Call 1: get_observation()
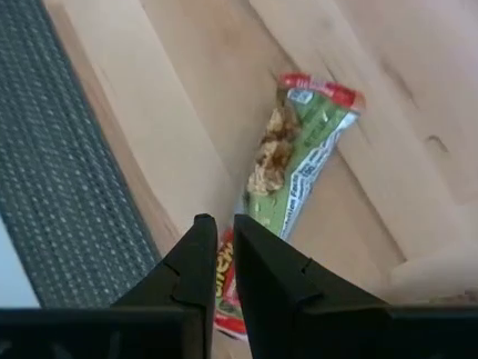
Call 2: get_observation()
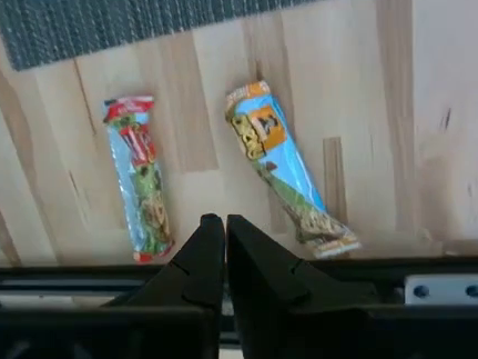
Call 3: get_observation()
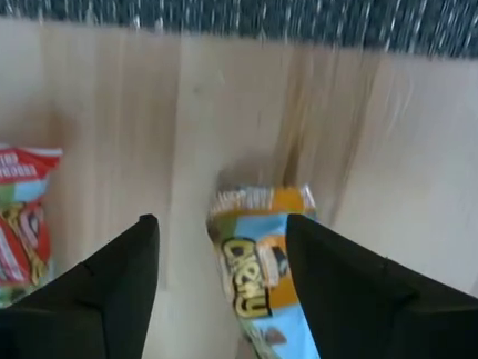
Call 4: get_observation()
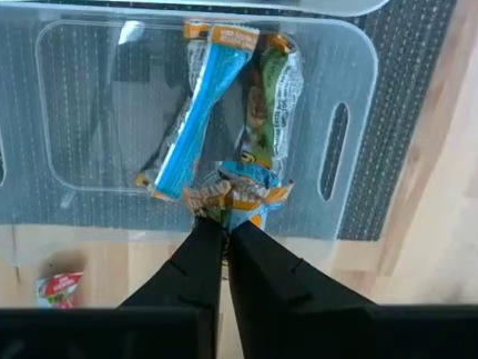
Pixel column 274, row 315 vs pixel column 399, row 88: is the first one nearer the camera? yes
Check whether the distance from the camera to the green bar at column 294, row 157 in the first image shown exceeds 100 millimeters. yes
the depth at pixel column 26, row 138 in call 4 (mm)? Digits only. 240
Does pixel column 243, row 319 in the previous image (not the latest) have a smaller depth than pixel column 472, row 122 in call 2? yes
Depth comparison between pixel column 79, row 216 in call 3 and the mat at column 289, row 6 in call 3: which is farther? pixel column 79, row 216 in call 3
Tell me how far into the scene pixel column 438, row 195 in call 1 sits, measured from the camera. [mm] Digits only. 177
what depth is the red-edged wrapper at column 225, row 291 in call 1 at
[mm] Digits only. 170
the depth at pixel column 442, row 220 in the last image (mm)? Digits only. 318
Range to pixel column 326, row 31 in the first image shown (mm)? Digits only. 184
